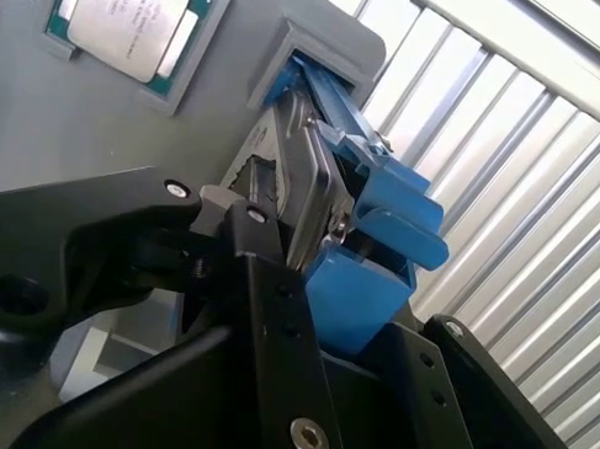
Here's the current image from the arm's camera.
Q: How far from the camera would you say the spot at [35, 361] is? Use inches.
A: 2.5in
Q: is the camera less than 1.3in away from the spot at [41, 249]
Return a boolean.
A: false
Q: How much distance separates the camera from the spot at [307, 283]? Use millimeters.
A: 103mm
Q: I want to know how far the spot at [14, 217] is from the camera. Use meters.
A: 0.078m
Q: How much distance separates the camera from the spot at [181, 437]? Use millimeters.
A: 65mm
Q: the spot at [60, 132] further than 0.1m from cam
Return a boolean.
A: true
